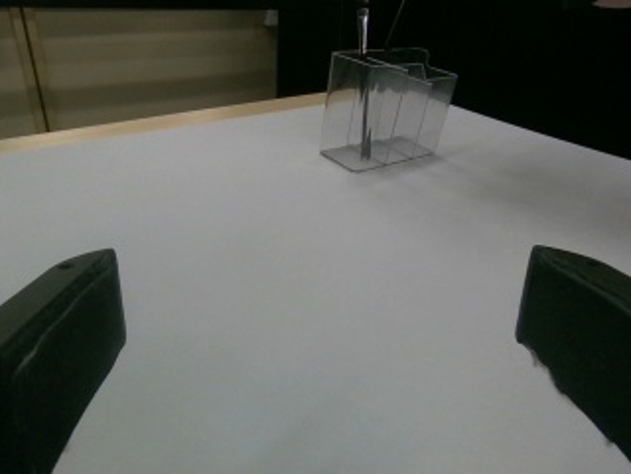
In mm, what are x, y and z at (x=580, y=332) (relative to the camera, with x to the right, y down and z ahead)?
(47, 17, 80)

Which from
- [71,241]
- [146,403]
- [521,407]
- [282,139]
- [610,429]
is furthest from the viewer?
[282,139]

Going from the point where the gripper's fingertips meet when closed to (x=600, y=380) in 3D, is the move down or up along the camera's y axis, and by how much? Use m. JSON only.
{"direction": "down", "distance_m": 0.017}

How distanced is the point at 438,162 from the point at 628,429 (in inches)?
16.55

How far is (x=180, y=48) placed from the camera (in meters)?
1.541

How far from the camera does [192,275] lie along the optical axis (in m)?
0.262

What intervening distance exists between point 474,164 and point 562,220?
115 millimetres

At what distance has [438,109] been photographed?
1.479 ft

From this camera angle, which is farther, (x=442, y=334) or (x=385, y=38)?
(x=385, y=38)

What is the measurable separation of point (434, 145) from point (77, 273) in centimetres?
45.5

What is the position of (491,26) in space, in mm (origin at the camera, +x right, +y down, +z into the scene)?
(348, -417, 878)

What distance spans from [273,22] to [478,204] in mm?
1649

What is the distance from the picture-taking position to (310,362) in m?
0.220

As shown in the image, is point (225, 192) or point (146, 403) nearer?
point (146, 403)

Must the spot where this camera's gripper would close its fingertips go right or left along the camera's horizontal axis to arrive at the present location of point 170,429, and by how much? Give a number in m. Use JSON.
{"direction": "left", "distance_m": 0.062}

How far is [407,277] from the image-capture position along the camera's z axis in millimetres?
293

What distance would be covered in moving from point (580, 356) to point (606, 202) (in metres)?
0.426

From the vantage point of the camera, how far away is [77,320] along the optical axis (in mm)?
70

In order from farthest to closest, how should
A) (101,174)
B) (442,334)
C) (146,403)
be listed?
1. (101,174)
2. (442,334)
3. (146,403)

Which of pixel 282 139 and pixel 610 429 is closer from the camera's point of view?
pixel 610 429

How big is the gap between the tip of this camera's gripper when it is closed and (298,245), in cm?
19.3

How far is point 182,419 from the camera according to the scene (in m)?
0.182

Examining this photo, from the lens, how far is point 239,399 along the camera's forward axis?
19.5 centimetres

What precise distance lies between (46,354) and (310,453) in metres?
0.144

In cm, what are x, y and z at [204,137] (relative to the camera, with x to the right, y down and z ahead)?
(-12.1, -10.8, 45.4)

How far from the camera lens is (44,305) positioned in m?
0.064

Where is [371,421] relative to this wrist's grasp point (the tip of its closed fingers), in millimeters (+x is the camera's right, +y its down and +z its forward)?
(26, 76, 83)
